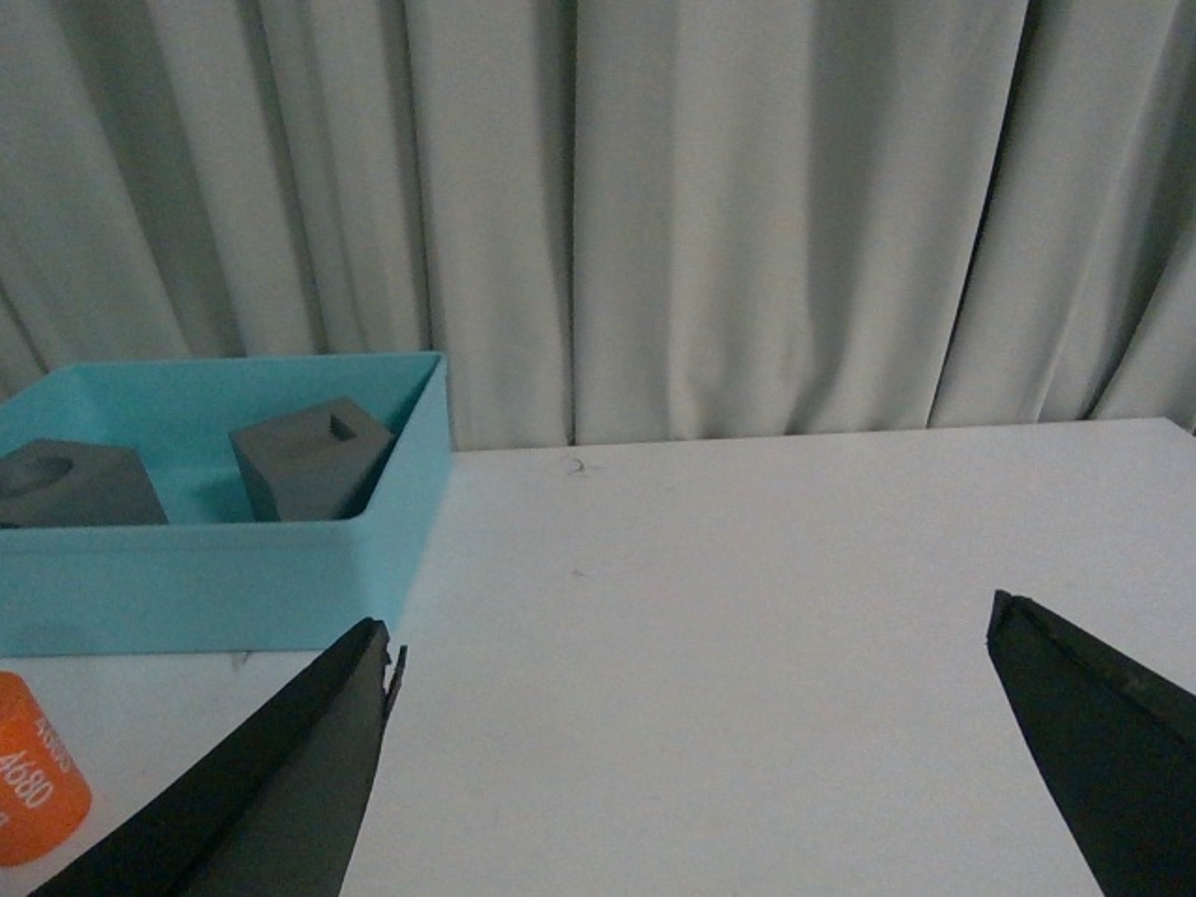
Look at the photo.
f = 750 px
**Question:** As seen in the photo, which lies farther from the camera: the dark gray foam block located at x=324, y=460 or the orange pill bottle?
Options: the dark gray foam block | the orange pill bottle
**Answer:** the dark gray foam block

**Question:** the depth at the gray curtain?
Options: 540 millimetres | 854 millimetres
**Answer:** 540 millimetres

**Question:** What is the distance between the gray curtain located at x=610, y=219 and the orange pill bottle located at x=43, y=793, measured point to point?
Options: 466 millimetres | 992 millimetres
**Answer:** 466 millimetres

